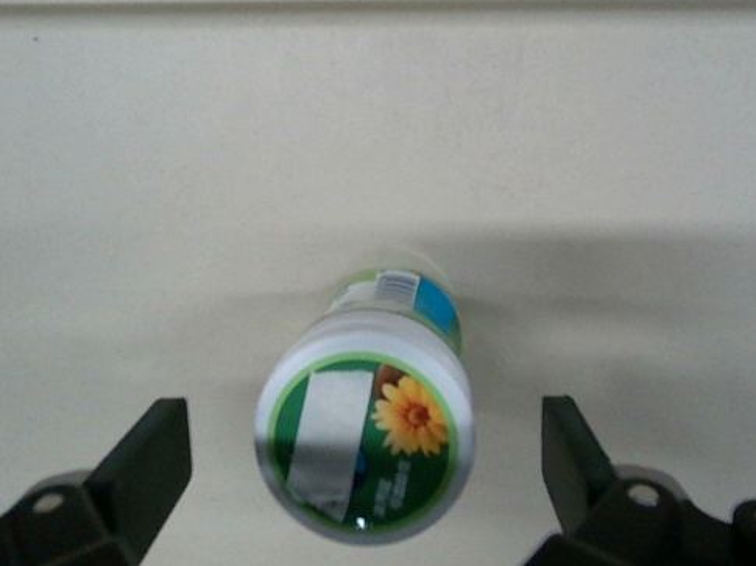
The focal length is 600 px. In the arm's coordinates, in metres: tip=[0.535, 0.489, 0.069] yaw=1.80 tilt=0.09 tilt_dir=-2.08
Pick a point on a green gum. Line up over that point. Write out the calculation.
Green gum: pixel (362, 443)
Going straight down, the gripper lands at: (368, 402)
Offset right in the picture ≈ 0.000 m
Offset up in the picture ≈ -0.005 m
Picture right, in the arm's axes = (cos(yaw), sin(yaw)) = (cos(1.80), sin(1.80)) = (-0.227, 0.974)
Picture up, in the arm's axes = (-sin(yaw), cos(yaw)) = (-0.974, -0.227)
Move = offset right · picture right + offset up · picture up = 0.000 · (-0.227, 0.974) + (-0.005) · (-0.974, -0.227) = (0.005, 0.001) m
Goal = tip + move = (0.535, 0.489) + (0.005, 0.001) = (0.540, 0.490) m
Distance to move = √(0.005² + 0.001²) = 0.005 m
Lined up before moving (within 0.02 m)? 0.005 < 0.02, so yes
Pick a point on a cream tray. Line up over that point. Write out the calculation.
Cream tray: pixel (602, 131)
Going straight down, the gripper lands at: (368, 402)
Offset right in the picture ≈ 0.076 m
Offset up in the picture ≈ 0.071 m
Picture right, in the arm's axes = (cos(yaw), sin(yaw)) = (cos(1.80), sin(1.80)) = (-0.227, 0.974)
Picture up, in the arm's axes = (-sin(yaw), cos(yaw)) = (-0.974, -0.227)
Move = offset right · picture right + offset up · picture up = 0.076 · (-0.227, 0.974) + 0.071 · (-0.974, -0.227) = (-0.086, 0.058) m
Goal = tip + move = (0.535, 0.489) + (-0.086, 0.058) = (0.449, 0.547) m
Distance to move = √((-0.086)² + 0.058²) = 0.104 m
Lined up before moving (within 0.02 m)? 0.104 ≥ 0.02, so no
